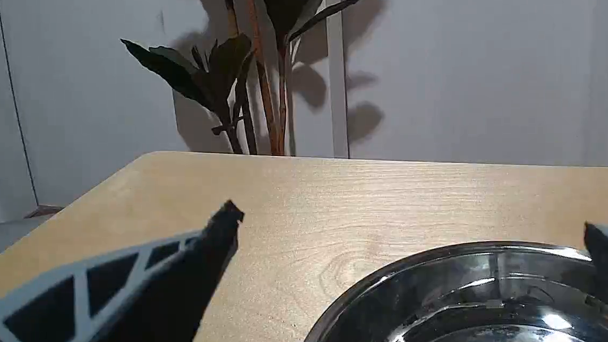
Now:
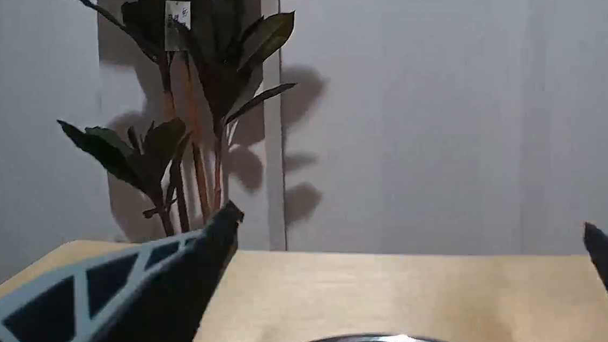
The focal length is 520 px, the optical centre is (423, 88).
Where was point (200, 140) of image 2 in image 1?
[264, 57]
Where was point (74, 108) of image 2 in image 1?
[137, 26]
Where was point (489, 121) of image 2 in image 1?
[556, 39]
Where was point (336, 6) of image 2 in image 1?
out of view
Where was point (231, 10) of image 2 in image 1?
out of view
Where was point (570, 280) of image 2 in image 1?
out of view
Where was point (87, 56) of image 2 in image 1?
out of view
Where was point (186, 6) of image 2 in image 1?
out of view
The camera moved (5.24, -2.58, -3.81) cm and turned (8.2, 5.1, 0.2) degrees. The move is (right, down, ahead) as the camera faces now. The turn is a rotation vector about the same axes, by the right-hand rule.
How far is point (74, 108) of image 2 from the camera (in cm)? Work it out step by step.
Match in image 1: (137, 26)
Lens distortion: too large to triangulate
Depth by eye ≈ 165.6 cm
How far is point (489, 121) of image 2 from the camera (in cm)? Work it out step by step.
Match in image 1: (556, 39)
Lens distortion: small
Without the rotation = (556, 39) rotated by (-8.2, -5.1, -0.2) degrees = (507, 113)
Parallax in x = 507 − 489 = 18 px
Pixels from centre = 507 − 423 = 84 px
Depth = (focal length × move right − pixels from centre × move ahead) ÷ parallax = (520 × 5.24 − 84 × (-3.81)) ÷ 18 = (2724.8 − (-320.04)) ÷ 18 = 3044.84 ÷ 18 = 169.2 cm
